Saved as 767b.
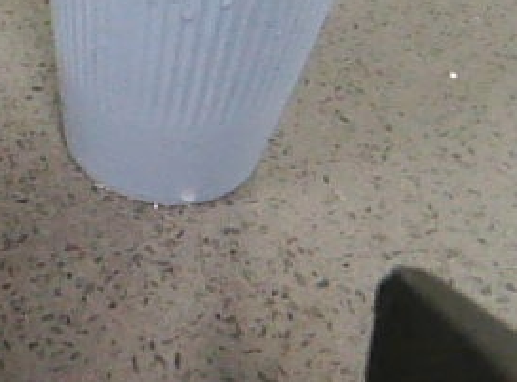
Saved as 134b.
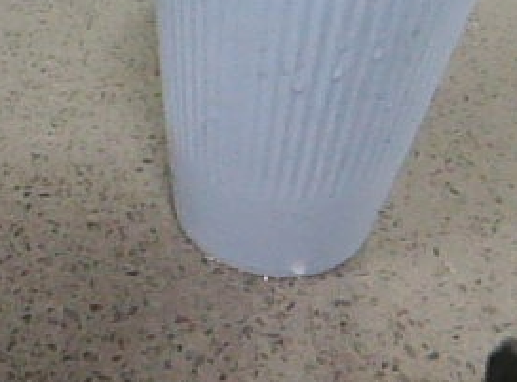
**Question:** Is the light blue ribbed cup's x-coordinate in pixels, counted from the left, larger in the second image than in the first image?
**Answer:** yes

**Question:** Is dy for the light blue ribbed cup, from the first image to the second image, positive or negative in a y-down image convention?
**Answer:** positive

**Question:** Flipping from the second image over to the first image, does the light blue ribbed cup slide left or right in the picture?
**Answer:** left

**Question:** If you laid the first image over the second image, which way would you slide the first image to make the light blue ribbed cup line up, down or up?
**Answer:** down

